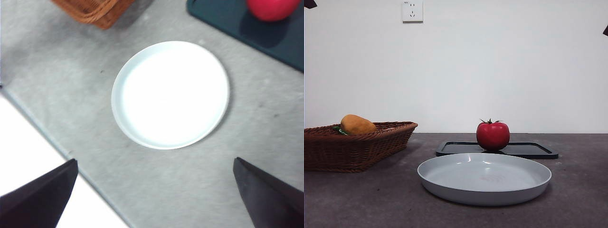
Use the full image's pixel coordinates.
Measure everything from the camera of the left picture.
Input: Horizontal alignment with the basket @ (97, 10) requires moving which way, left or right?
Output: left
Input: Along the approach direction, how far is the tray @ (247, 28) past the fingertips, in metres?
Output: I'd say 0.279m.
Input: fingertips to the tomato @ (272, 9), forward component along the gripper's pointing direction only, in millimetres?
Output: Around 244mm to go.
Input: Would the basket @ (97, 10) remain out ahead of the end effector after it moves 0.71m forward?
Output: no
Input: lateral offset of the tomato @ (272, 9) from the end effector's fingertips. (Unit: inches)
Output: Should be 6.7in right.
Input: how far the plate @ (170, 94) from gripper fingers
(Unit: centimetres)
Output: roughly 23.9cm
